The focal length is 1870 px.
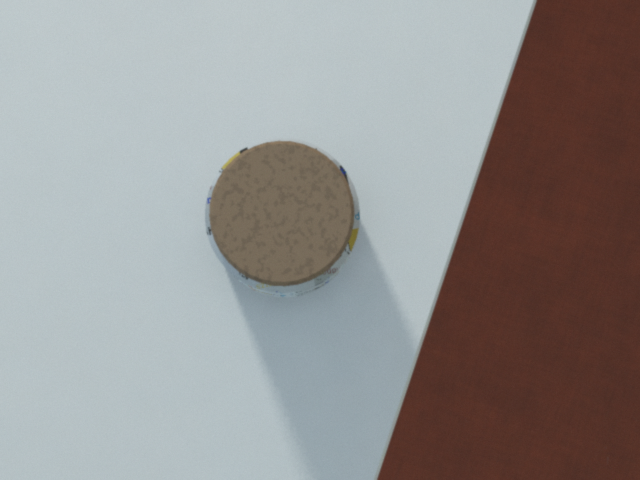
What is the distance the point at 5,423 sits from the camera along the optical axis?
3.713ft

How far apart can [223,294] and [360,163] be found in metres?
0.115

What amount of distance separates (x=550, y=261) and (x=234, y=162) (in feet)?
3.299

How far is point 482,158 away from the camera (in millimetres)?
1143

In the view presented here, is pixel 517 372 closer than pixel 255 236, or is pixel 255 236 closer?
pixel 255 236

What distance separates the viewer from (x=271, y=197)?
40.40 inches

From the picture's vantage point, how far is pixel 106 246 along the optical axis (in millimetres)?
1138

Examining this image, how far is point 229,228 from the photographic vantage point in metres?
1.025

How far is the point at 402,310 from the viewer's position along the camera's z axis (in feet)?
3.728

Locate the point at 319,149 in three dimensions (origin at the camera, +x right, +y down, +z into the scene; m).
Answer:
(0.000, -0.051, 1.047)

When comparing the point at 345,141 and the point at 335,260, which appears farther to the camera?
the point at 345,141

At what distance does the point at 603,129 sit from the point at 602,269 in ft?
0.490

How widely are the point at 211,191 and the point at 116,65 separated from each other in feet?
0.469

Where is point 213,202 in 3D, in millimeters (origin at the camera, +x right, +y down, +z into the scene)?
(-58, -21, 1026)

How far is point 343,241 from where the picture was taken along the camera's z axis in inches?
40.35

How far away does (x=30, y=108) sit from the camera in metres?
1.143

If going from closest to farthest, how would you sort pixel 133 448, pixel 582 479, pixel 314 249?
pixel 314 249 < pixel 133 448 < pixel 582 479
